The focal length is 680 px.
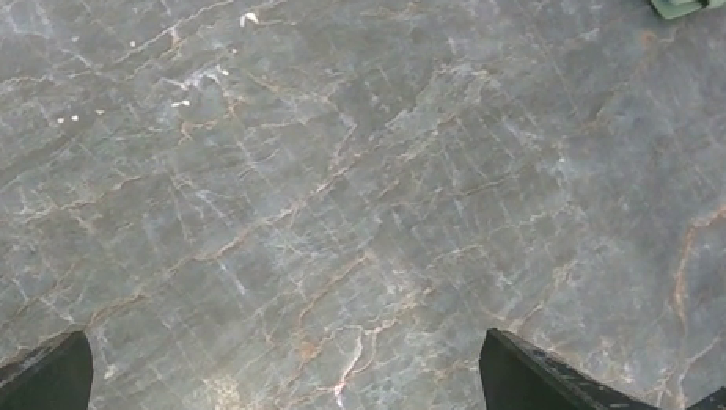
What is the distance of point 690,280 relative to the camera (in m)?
0.524

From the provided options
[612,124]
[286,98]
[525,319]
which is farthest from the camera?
[612,124]

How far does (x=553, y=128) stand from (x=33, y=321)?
0.365m

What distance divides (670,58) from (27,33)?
0.482 metres

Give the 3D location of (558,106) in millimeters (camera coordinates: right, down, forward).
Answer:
(138, -69, 509)

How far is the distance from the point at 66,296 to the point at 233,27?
184 millimetres

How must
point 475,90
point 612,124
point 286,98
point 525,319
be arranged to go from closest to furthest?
point 286,98
point 525,319
point 475,90
point 612,124

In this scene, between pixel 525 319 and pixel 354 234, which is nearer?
pixel 354 234

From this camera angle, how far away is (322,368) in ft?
1.209

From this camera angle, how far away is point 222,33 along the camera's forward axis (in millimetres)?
398

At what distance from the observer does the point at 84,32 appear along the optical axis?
0.359 metres

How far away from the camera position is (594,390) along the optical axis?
109 mm

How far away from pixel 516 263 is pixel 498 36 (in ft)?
0.535

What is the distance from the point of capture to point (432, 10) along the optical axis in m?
0.479

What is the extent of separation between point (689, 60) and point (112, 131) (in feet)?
1.547

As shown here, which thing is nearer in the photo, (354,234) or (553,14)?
(354,234)

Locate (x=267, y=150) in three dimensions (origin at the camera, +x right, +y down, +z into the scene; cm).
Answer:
(-5.5, -3.1, 39.1)

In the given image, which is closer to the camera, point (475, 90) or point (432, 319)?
point (432, 319)

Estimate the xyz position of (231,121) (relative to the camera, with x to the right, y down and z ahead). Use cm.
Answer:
(-7.5, -4.7, 38.5)

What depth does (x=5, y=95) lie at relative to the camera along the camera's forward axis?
33.0 centimetres

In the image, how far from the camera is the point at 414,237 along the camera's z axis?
16.55 inches

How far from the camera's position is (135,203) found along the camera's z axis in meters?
0.346

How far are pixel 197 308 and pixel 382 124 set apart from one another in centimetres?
16.7
